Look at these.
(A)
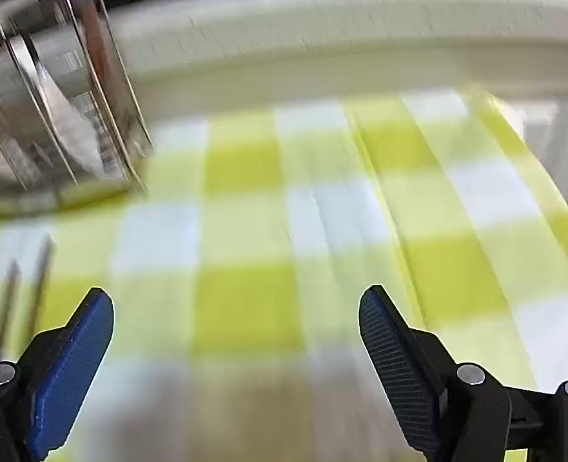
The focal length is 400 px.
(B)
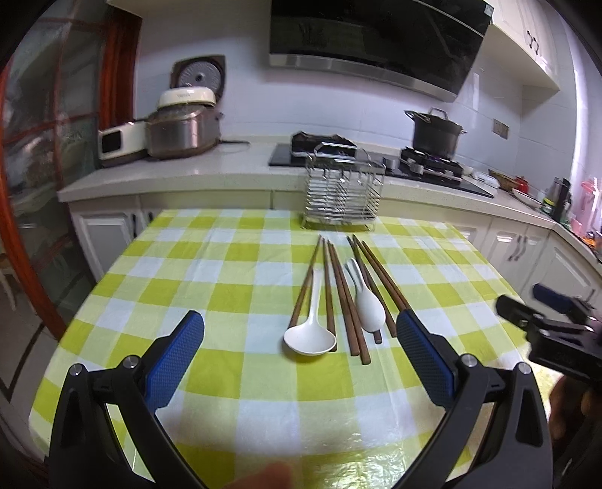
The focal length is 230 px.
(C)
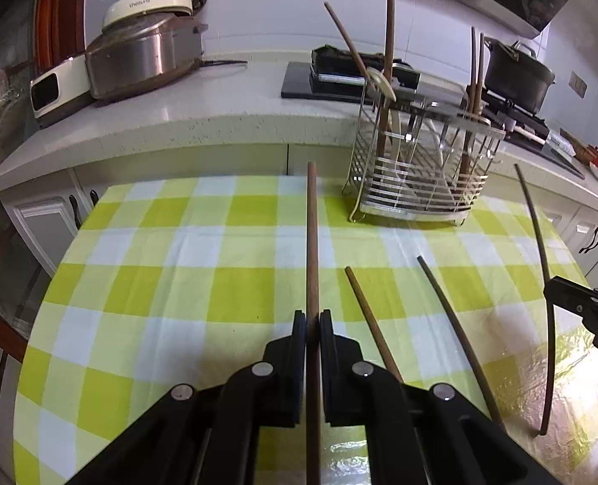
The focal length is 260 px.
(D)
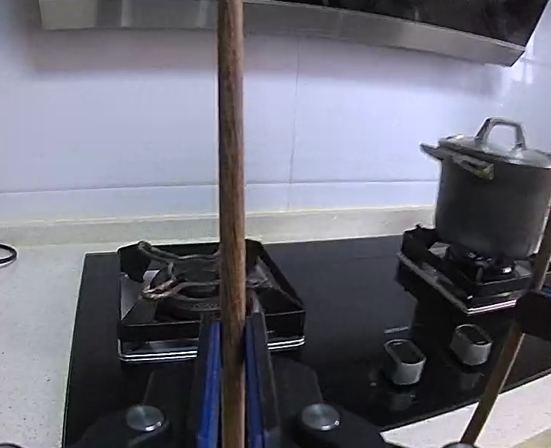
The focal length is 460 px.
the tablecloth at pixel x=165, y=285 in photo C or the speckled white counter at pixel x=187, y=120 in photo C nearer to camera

The tablecloth

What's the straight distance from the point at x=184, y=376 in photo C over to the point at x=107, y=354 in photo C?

About 8 cm

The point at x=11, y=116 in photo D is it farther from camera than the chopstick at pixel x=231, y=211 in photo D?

Yes

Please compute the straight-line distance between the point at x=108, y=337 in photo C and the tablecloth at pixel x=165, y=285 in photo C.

About 8 cm

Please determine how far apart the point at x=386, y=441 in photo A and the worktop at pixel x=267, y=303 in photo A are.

About 9 cm

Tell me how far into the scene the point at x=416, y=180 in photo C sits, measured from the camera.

About 25 cm

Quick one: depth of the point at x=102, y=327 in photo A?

About 10 cm

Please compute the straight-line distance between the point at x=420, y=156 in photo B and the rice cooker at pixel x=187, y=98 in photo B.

About 84 cm

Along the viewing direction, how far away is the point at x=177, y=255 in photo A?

About 23 cm

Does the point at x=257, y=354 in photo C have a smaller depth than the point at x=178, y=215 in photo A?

Yes

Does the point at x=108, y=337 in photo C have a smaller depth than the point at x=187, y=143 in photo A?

Yes

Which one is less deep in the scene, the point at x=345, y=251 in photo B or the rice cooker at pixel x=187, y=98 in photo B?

The point at x=345, y=251 in photo B

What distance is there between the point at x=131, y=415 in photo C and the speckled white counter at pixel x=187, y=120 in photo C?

About 31 cm

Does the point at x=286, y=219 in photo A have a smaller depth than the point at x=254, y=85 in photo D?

Yes

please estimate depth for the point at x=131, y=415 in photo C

About 13 cm

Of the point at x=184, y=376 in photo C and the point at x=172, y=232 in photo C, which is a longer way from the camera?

The point at x=172, y=232 in photo C

